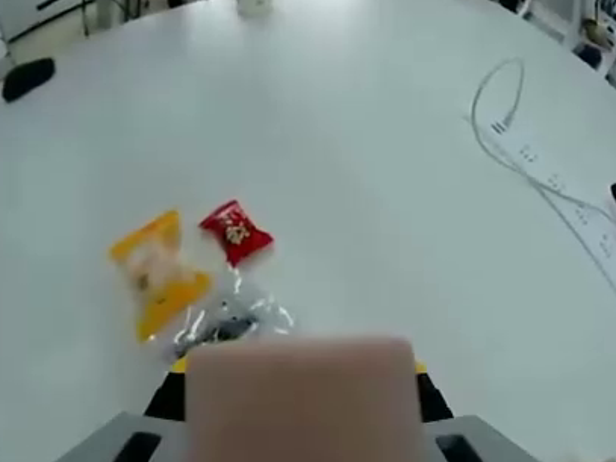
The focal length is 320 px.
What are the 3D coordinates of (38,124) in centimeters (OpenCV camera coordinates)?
(-30.6, -11.0, 25.4)

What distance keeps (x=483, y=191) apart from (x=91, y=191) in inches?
12.38

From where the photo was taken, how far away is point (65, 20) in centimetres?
230.9

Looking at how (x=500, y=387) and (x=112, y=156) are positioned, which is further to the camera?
(x=112, y=156)

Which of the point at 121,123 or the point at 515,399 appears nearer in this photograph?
the point at 515,399

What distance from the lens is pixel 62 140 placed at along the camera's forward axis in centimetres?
24.1

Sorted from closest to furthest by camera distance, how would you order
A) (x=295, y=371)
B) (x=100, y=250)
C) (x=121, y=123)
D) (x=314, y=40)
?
(x=295, y=371) < (x=100, y=250) < (x=121, y=123) < (x=314, y=40)

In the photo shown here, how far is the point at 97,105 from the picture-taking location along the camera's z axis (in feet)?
0.88

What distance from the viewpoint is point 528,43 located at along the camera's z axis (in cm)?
45.6

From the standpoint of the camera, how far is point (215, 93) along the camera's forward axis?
27.9 cm

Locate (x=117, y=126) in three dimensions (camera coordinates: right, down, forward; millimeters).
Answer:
(-180, -94, 252)

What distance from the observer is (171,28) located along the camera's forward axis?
370 mm

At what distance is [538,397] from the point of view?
0.15 metres

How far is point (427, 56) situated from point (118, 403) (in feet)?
1.52

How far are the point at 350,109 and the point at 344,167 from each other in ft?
0.24

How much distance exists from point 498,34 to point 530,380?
0.60m

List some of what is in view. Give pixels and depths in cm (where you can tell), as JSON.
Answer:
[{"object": "yellow packet", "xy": [159, 271], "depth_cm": 15.9}, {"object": "red packet", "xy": [236, 229], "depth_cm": 18.8}, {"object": "white cable", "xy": [541, 174]}, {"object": "pinkish block", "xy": [301, 429], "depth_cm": 5.9}]

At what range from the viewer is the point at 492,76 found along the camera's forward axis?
342mm
